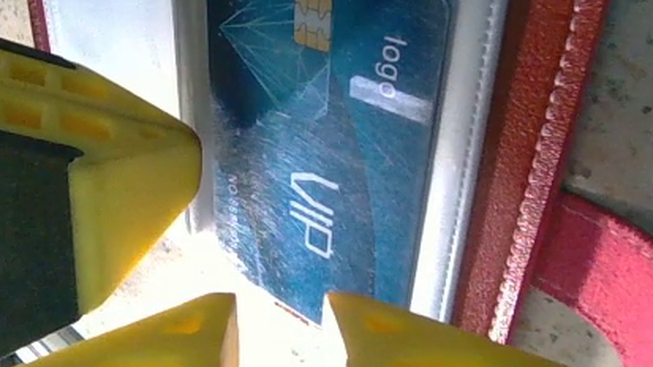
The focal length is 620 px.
Operator: By how much, and which way, is the red folding card holder at (541, 119) off to the side of the gripper in centimetres?
Robot: 4.0 right
Operator: depth from camera for the red folding card holder at (541, 119)
[centimetres] Just the number.
Robot: 9.5
Operator: in my own camera frame should I move up or down so I'm pointing straight at the red folding card holder at (541, 119)
Robot: up
Operator: What's the planar correction from the current tool axis to the dark blue credit card at (317, 136) in centimetres?
Robot: 0.8 right, then 0.8 up
Operator: How much further along its pointing direction must the tool tip go to reach the level of the dark blue credit card at (317, 136) in centimetres? Just the number.
Robot: 4.1
